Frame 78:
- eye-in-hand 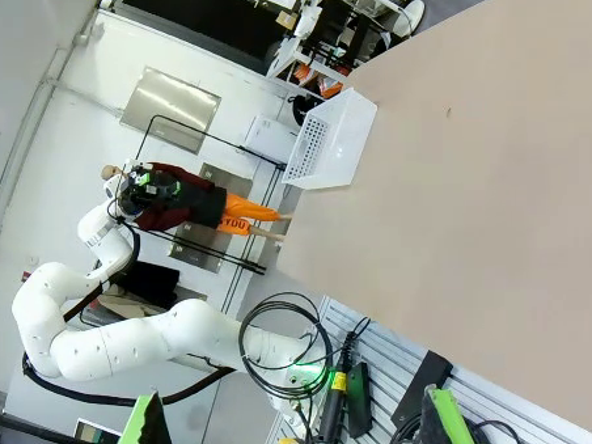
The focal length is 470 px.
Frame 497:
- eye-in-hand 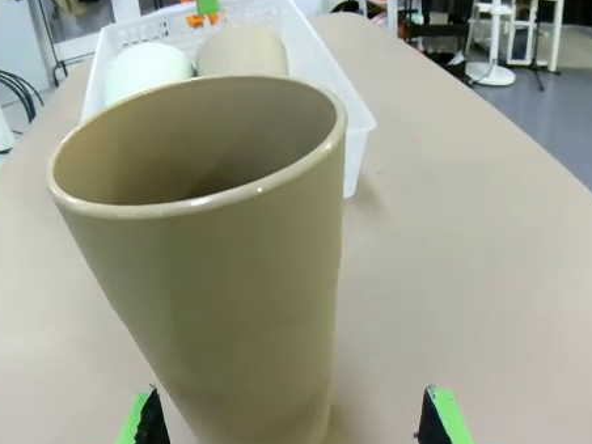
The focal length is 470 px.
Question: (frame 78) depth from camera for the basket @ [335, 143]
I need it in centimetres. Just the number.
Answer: 98

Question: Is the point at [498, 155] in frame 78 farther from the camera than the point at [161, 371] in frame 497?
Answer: Yes

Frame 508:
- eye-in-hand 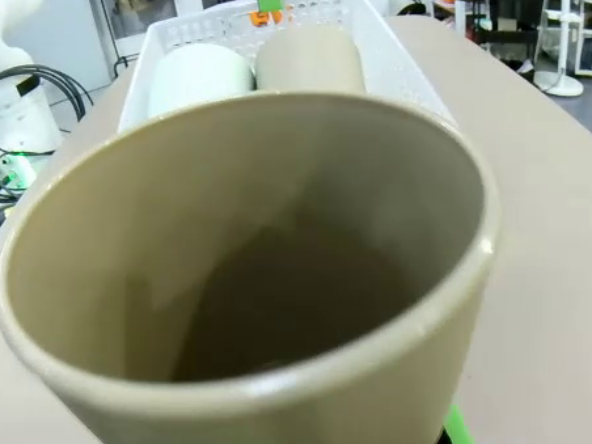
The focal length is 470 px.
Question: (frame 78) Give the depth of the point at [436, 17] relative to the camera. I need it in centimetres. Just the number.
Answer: 289

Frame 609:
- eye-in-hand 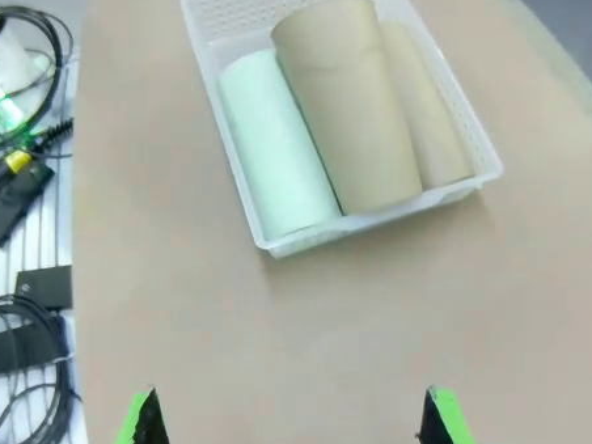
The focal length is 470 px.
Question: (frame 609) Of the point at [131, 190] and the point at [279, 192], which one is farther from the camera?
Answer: point at [131, 190]

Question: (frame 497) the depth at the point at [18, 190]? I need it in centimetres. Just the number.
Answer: 46

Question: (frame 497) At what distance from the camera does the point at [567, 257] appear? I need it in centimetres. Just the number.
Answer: 30

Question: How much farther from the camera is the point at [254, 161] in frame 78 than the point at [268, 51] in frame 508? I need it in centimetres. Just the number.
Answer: 418

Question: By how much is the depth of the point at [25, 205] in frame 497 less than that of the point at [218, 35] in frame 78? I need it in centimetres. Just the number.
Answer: 402

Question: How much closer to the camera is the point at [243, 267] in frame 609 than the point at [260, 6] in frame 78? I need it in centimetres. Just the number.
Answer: 412

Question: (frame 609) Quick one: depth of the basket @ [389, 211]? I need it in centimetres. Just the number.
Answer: 36

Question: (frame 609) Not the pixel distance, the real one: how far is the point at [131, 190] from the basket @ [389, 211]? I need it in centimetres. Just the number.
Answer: 27

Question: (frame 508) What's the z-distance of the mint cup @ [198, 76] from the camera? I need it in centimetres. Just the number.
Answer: 32

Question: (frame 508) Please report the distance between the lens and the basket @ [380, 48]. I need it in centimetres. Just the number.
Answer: 39

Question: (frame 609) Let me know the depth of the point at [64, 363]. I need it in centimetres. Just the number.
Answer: 52

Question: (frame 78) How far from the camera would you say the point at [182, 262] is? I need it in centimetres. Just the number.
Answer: 427

